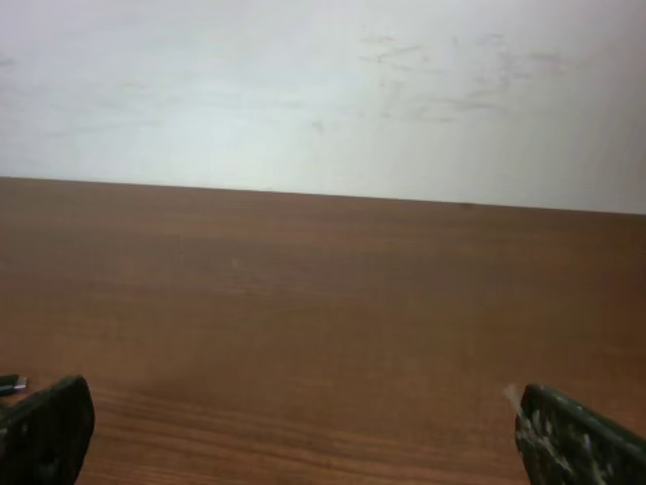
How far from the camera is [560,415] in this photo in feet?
0.266

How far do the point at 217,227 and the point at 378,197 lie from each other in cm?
23.2

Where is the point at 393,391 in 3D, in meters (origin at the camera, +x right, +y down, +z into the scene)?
(0.052, 0.109, 0.322)

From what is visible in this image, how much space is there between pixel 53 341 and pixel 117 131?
1.204 feet

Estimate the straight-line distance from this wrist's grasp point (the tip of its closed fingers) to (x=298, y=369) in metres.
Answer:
0.252

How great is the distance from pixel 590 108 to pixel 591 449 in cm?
58.5

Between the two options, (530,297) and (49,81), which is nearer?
(530,297)

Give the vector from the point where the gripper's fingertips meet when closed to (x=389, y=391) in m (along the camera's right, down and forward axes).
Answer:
(0.052, 0.074, 0.227)

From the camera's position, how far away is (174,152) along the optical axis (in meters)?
0.627

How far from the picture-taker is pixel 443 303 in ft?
1.364

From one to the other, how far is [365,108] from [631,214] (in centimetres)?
38.8

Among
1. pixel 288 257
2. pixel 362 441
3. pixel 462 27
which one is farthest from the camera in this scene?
pixel 462 27

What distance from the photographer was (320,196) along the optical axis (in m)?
0.635

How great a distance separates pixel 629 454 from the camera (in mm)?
66

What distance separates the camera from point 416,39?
1.729 ft

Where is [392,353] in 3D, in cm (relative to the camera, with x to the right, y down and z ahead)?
(5.6, 9.0, 35.6)

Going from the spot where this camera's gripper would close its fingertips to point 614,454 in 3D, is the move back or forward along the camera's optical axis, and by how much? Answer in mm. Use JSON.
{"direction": "back", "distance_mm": 27}

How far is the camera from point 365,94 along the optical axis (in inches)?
22.17

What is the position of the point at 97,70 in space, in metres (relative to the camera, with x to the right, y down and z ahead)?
(-0.308, -0.234, 0.583)

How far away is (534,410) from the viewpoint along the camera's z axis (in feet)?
0.295

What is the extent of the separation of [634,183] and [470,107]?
24.2cm

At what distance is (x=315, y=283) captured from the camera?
44.0 cm

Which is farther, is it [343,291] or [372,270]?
[372,270]

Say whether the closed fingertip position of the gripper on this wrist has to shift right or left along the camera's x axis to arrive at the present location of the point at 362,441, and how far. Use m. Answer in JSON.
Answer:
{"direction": "right", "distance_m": 0.029}

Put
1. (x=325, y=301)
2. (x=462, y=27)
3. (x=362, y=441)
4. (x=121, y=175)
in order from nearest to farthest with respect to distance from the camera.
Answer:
(x=362, y=441) < (x=325, y=301) < (x=462, y=27) < (x=121, y=175)

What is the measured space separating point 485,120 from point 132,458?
527 mm

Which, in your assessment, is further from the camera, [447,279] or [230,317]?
[447,279]
